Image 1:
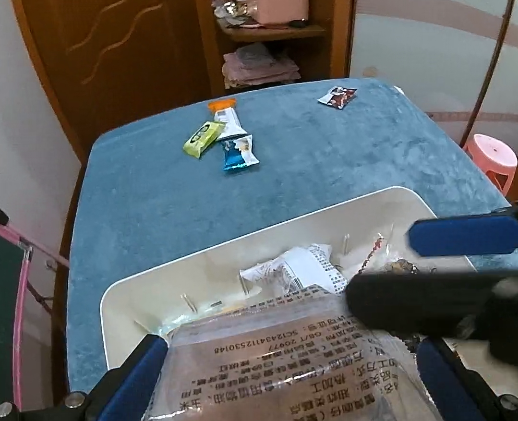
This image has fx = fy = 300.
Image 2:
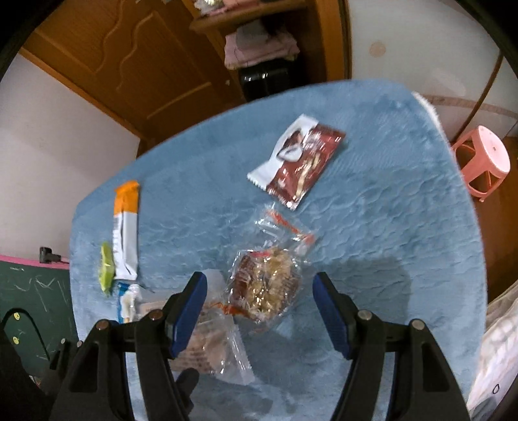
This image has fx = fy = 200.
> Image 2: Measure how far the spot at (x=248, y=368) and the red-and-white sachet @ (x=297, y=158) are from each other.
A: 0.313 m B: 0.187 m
B
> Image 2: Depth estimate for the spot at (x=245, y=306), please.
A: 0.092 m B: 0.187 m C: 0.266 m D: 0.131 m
D
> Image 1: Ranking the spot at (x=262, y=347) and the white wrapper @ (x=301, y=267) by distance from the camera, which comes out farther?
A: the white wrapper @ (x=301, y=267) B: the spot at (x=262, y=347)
A
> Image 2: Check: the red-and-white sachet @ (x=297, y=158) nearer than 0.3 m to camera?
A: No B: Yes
B
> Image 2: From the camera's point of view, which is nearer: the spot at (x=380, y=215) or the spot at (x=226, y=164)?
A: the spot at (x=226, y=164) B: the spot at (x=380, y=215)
B
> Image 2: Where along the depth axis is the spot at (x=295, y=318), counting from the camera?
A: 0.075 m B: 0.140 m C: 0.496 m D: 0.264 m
B
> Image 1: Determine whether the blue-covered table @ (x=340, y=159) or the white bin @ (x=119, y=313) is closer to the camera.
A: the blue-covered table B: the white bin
B
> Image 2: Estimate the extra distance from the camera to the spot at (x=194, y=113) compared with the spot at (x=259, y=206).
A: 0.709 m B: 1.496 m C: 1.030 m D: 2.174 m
C
